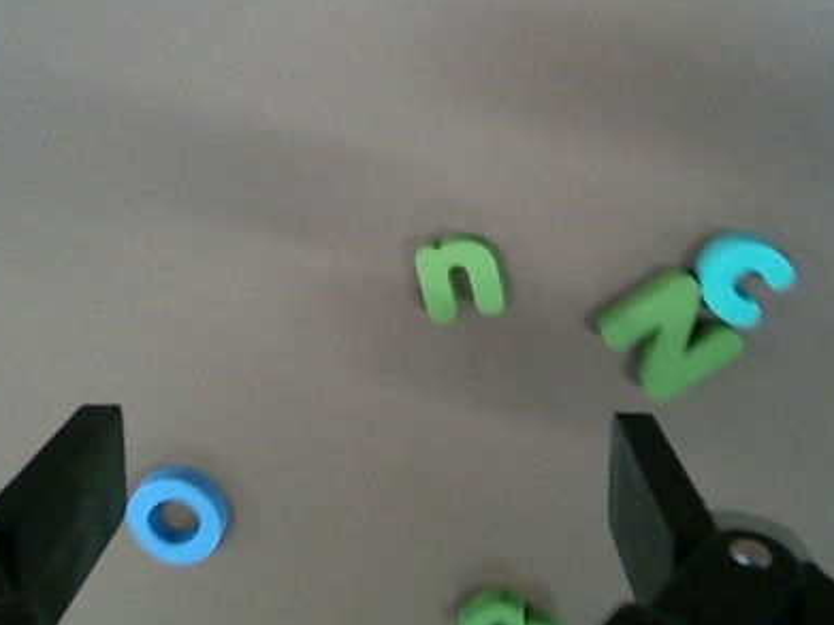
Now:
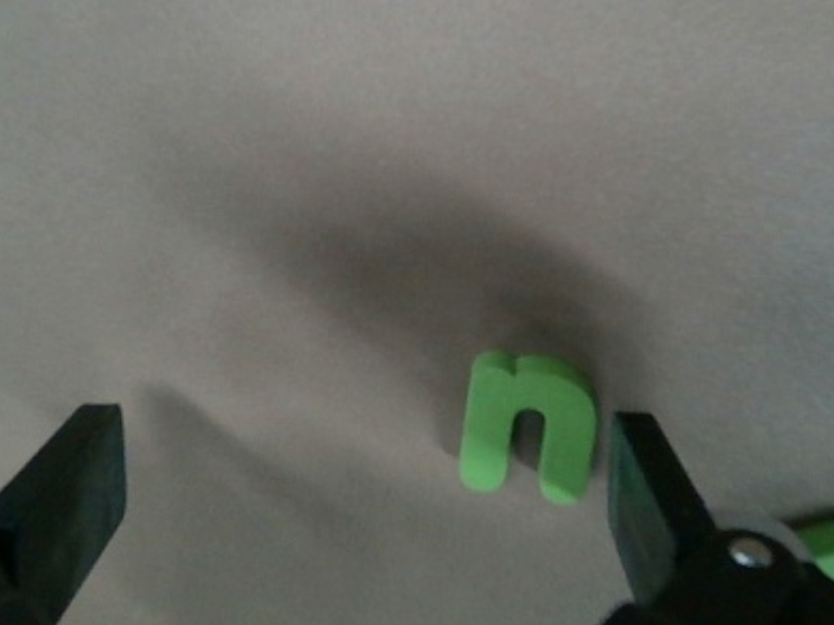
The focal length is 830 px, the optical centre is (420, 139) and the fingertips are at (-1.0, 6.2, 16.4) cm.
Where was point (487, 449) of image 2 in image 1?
[439, 297]
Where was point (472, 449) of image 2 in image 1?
[430, 299]
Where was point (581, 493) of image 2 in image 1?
[503, 309]
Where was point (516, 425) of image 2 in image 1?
[451, 277]
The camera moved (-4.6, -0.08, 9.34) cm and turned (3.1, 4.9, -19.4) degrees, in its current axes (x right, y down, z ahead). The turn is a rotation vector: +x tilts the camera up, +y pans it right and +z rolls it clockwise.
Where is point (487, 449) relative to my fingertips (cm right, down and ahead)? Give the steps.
In image 1: (439, 297)
Lens distortion: small
With the camera's turn undone = (439, 297) rotated by (-3.1, -4.9, 19.4) degrees = (307, 329)
Disparity in x = 307 - 487 = -180 px
Pixels from centre = 307 - 420 = -113 px
Depth = (focal length * move right - pixels from centre * move ahead) / disparity = (830 * (-4.6) - (-113) * 9.34) / (-180) = (-3818 - (-1055.42)) / (-180) = -2762.58 / (-180) = 15.3 cm
Right of the camera = (x - centre x) * depth / focal length = (487 - 420) * 15.3 / 830 = 1.2 cm
Down from the camera = (y - centre y) * depth / focal length = (449 - 139) * 15.3 / 830 = 5.7 cm
Offset = (right, down, depth) - fingertips = (1.2, 5.7, 15.3) - (-1.0, 6.2, 16.4) = (2.2, -0.5, -1.1) cm
Between the fingers? maybe
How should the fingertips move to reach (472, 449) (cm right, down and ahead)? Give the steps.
In image 1: (430, 299)
Lens distortion: small
With the camera's turn undone = (430, 299) rotated by (-3.1, -4.9, 19.4) degrees = (298, 328)
Disparity in x = 298 - 472 = -174 px
Pixels from centre = 298 - 420 = -122 px
Depth = (focal length * move right - pixels from centre * move ahead) / disparity = (830 * (-4.6) - (-122) * 9.34) / (-174) = (-3818 - (-1139.48)) / (-174) = -2678.52 / (-174) = 15.4 cm
Right of the camera = (x - centre x) * depth / focal length = (472 - 420) * 15.4 / 830 = 1.0 cm
Down from the camera = (y - centre y) * depth / focal length = (449 - 139) * 15.4 / 830 = 5.8 cm
Offset = (right, down, depth) - fingertips = (1.0, 5.8, 15.4) - (-1.0, 6.2, 16.4) = (2.0, -0.4, -1.0) cm
Between the fingers? maybe
